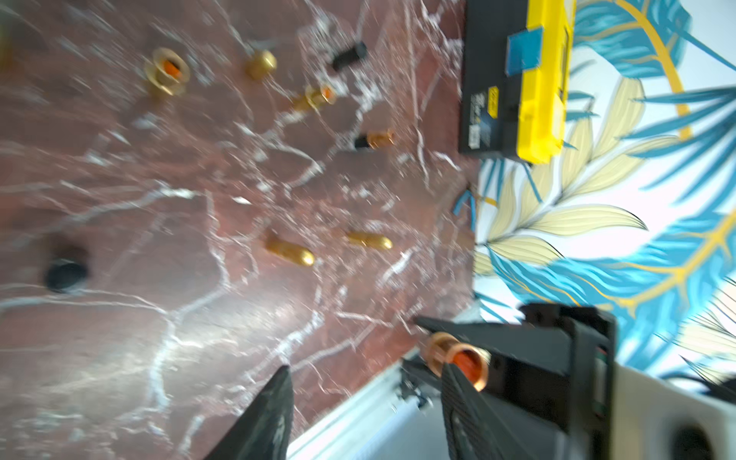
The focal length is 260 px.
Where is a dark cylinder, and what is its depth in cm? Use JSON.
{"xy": [356, 53], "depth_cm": 30.5}
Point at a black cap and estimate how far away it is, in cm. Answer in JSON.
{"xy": [67, 273], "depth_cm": 15.4}
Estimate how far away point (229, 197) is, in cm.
25.9
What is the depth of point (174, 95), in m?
0.220
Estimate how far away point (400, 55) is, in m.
0.428
